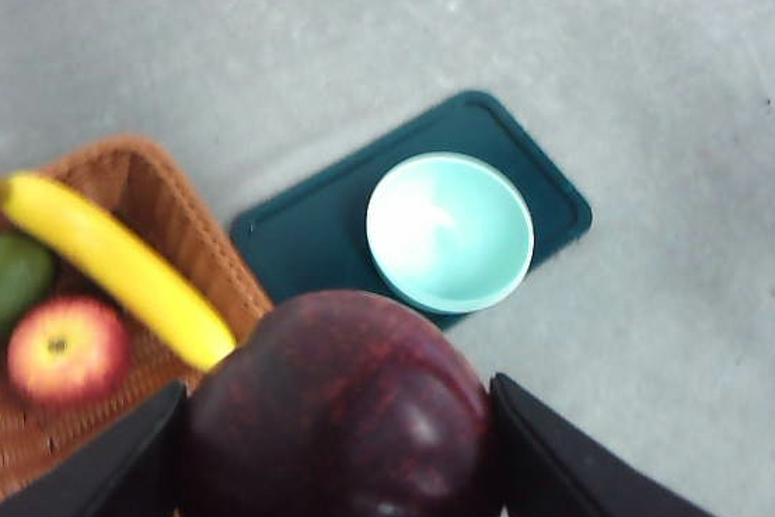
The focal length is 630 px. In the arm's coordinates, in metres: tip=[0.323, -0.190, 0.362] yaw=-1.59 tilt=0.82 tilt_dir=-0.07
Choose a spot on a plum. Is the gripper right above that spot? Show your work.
Plum: at (341, 436)
Where the gripper would land: (346, 396)
Gap right in the picture ≈ -0.003 m
Gap up in the picture ≈ -0.012 m
Picture right, in the arm's axes = (cos(yaw), sin(yaw)) = (cos(-1.59), sin(-1.59)) = (-0.019, -1.000)
Picture up, in the arm's axes = (-sin(yaw), cos(yaw)) = (1.000, -0.019)
Move = gap right × picture right + gap up × picture up = -0.003 × (-0.019, -1.000) + (-0.012) × (1.000, -0.019) = (-0.012, 0.003) m
New position = tip + move = (0.323, -0.190) + (-0.012, 0.003) = (0.311, -0.187) m
Length of the move = √((-0.012)² + 0.003²) = 0.012 m
Lined up (within 0.02 m)? 0.012 < 0.02, so yes
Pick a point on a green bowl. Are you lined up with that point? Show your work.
Green bowl: at (450, 233)
Where the gripper would land: (346, 396)
Gap right in the picture ≈ 0.104 m
Gap up in the picture ≈ 0.206 m
Picture right, in the arm's axes = (cos(yaw), sin(yaw)) = (cos(-1.59), sin(-1.59)) = (-0.019, -1.000)
Picture up, in the arm's axes = (-sin(yaw), cos(yaw)) = (1.000, -0.019)
Move = gap right × picture right + gap up × picture up = 0.104 × (-0.019, -1.000) + 0.206 × (1.000, -0.019) = (0.204, -0.108) m
New position = tip + move = (0.323, -0.190) + (0.204, -0.108) = (0.527, -0.298) m
Length of the move = √(0.204² + (-0.108)²) = 0.231 m
Lined up (within 0.02 m)? 0.231 ≥ 0.02, so no
